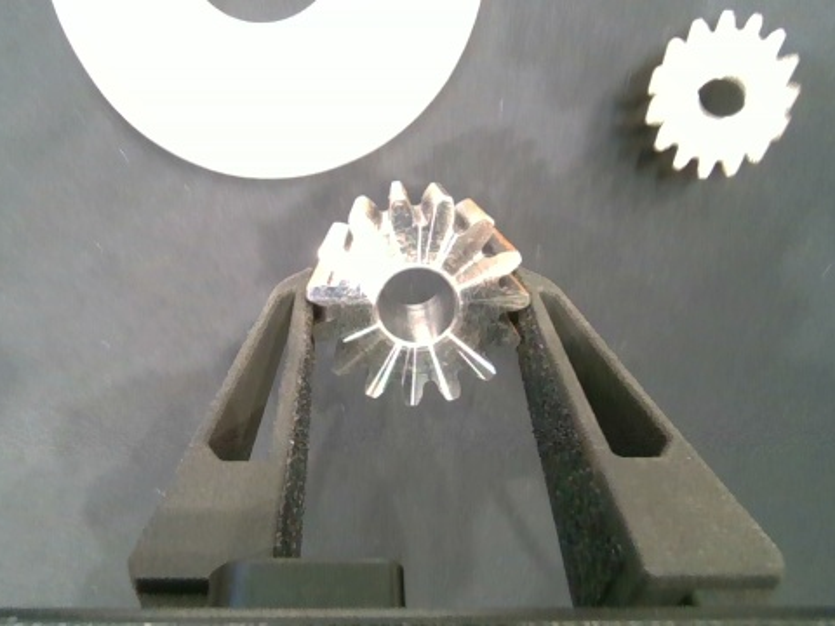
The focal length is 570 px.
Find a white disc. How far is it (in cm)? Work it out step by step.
Location: (268, 98)
Edge pixels: (100, 89), (439, 89)
Size in pixels = 439 - 100 = 339 px
Real size ≈ 11.0 cm
Depth = focal length × real size / size in pixels = 570 × 11.0 / 339 = 18.5 cm
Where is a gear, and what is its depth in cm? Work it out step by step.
Location: (724, 58)
Edge pixels: (662, 63), (784, 125)
Size in pixels = √((784 - 662)² + (125 - 63)²) = 137 px
Real size ≈ 4.0 cm
Depth = focal length × real size / size in pixels = 570 × 4.0 / 137 = 16.6 cm
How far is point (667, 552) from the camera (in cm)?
6.4
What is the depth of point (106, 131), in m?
0.191
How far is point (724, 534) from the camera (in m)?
0.065
